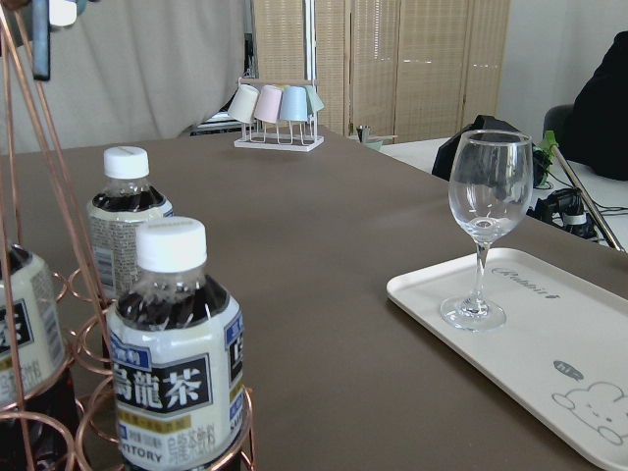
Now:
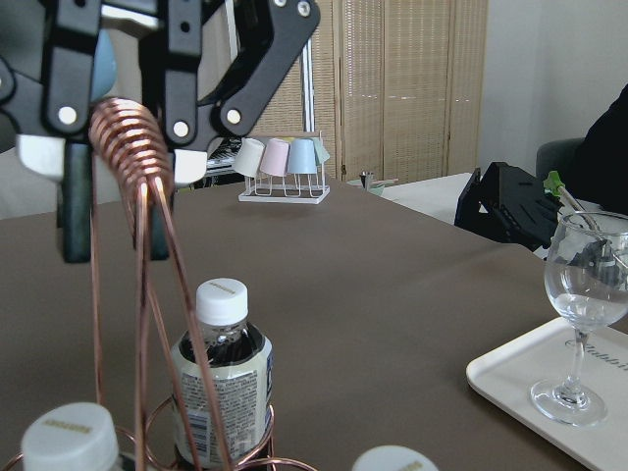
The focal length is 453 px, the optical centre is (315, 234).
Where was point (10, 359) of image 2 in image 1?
out of view
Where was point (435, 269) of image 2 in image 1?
[397, 208]
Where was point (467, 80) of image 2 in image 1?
[487, 42]
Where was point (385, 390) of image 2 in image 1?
[312, 296]
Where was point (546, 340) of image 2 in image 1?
[475, 266]
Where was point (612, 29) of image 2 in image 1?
out of view
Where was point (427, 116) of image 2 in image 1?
[442, 77]
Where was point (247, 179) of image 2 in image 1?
[244, 126]
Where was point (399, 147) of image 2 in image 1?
[412, 109]
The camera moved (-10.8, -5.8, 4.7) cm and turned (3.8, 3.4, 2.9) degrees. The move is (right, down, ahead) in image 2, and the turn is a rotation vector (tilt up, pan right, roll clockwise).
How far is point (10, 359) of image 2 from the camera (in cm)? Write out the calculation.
Match in image 1: out of view, so can't triangulate
Depth ≈ 58.9 cm
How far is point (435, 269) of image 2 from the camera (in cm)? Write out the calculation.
Match in image 1: (397, 208)
Lens distortion: small
Corrected for the turn = (397, 208) rotated by (-3.8, -3.4, -2.9) degrees = (369, 235)
Disparity in x = 369 - 435 = -66 px
Pixels from centre = 369 - 315 = 54 px
Depth = (focal length * move right - pixels from centre * move ahead) / disparity = (453 * (-10.8) - 54 * 4.7) / (-66) = (-4892.4 - 253.8) / (-66) = -5146.2 / (-66) = 78.0 cm
